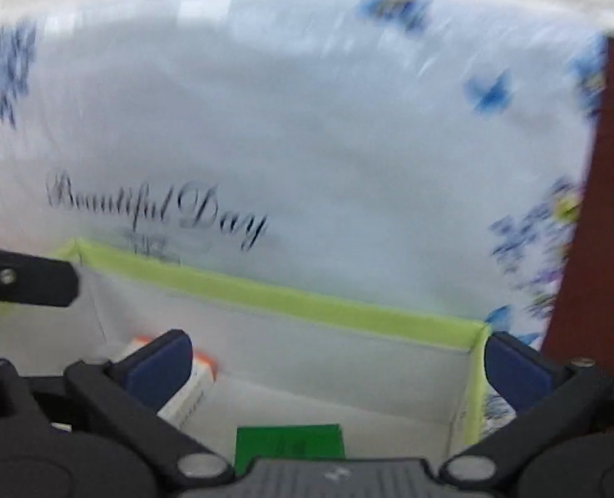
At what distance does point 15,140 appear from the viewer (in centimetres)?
27.6

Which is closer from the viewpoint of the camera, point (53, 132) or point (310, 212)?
point (310, 212)

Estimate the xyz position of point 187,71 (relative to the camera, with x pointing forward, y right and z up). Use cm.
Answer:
(21.5, -6.2, 8.9)

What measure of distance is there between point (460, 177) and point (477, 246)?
3.6 centimetres

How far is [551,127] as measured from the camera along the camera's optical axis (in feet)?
0.571

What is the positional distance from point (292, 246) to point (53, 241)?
19.9 centimetres

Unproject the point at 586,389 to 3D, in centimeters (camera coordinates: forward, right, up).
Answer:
(7.4, 5.3, -2.8)

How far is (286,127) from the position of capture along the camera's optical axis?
8.39 inches

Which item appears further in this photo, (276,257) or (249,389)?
(249,389)

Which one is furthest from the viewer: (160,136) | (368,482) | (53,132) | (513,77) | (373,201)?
(53,132)

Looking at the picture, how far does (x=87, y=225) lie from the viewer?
29.0 centimetres

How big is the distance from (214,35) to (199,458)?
0.642 ft

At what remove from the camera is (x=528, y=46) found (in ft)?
0.530

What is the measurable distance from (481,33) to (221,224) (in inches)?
6.49

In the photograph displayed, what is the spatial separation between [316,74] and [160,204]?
0.121 meters

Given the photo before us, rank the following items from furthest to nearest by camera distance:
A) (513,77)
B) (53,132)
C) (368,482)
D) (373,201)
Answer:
(53,132) > (373,201) > (513,77) > (368,482)

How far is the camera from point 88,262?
0.994 feet

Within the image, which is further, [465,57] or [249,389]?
[249,389]

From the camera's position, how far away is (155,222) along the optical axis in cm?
26.7

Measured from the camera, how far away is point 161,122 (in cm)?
23.3

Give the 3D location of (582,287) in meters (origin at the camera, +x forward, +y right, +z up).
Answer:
(0.203, 0.139, -0.021)

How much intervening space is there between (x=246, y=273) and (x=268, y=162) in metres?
0.070

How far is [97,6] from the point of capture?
0.220 metres
